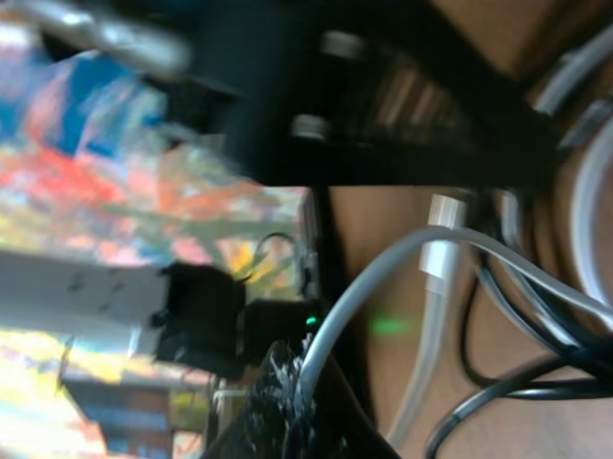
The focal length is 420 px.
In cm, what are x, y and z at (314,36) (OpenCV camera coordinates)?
(0.2, -4.3, 9.3)

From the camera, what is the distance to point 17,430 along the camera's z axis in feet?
7.150

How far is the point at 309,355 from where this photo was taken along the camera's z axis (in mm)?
80

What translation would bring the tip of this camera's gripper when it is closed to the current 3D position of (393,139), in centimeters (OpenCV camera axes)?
(2.6, -5.7, 0.9)

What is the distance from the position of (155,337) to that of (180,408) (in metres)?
1.516

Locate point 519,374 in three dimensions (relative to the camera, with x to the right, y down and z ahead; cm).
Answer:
(9.1, 6.2, 18.1)

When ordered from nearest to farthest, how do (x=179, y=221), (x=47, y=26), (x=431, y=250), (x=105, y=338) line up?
1. (x=47, y=26)
2. (x=431, y=250)
3. (x=105, y=338)
4. (x=179, y=221)

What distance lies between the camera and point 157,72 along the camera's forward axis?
0.127 metres

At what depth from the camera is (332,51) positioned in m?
0.095

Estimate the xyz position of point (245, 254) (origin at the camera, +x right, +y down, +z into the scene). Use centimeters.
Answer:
(-17.8, 7.3, 120.7)

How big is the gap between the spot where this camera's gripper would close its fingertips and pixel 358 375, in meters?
0.269

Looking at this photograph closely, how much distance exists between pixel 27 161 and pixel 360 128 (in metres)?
1.035

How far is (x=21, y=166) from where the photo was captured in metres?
0.912

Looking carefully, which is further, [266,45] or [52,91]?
[52,91]

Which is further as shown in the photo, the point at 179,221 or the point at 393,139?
the point at 179,221

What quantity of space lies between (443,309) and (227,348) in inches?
7.30

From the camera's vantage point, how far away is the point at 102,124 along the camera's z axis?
0.853 metres

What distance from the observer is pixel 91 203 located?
1.011 metres

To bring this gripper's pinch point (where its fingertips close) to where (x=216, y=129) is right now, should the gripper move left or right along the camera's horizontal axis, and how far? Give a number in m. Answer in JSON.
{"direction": "left", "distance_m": 0.019}

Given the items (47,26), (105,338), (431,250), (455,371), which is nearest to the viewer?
(47,26)

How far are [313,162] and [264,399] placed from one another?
60mm

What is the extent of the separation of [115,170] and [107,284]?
2.318ft

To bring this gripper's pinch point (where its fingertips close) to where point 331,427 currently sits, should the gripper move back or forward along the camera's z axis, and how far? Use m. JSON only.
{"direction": "back", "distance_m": 0.038}

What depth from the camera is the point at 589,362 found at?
0.144m

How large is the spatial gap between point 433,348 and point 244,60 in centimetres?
20.6

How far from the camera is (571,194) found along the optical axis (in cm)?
16.6

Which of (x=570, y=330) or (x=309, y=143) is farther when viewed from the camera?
(x=570, y=330)
